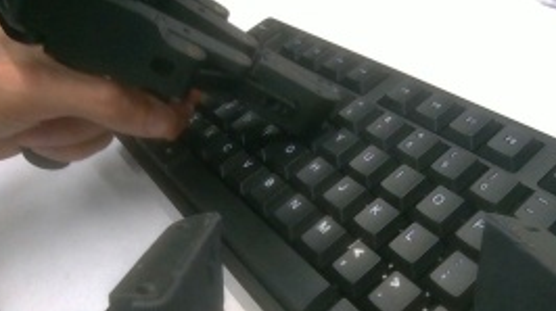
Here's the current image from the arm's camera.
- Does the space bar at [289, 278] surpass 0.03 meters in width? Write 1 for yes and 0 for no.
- 0
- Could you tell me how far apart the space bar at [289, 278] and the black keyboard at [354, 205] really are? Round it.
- Somewhere around 0.04 meters.
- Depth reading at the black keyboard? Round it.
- Roughly 0.18 meters.
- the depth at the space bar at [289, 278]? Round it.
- It's about 0.17 meters away.
